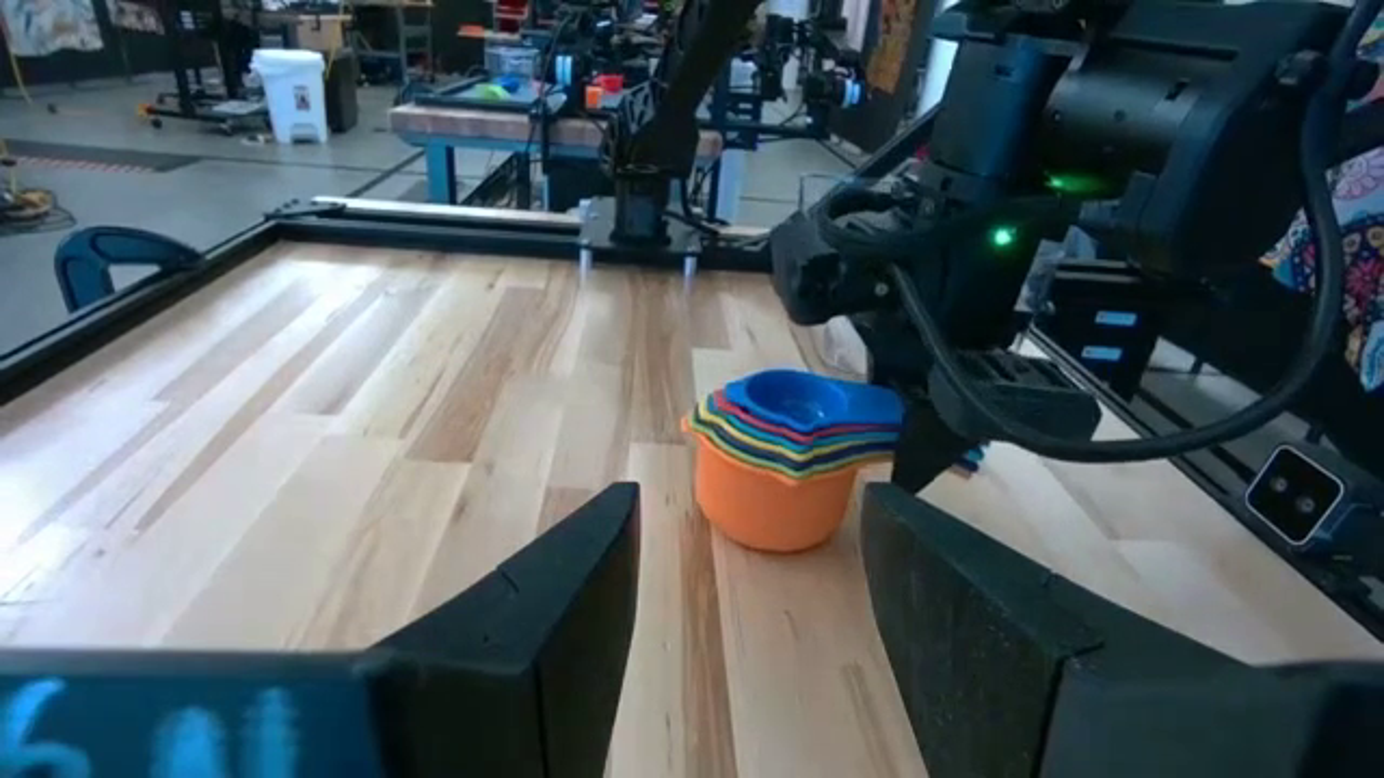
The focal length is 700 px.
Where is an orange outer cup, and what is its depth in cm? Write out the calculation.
Location: (775, 515)
Endpoints: (694, 486), (845, 514)
Size in the image = √((845 − 694)² + (514 − 486)²) = 154 px
True size ≈ 7.8 cm
Depth = focal length × true size ÷ size in the image = 700 × 7.8 ÷ 154 = 35.5 cm
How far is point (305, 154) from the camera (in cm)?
414.9
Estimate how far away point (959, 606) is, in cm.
7.7
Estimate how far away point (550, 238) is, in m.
0.745
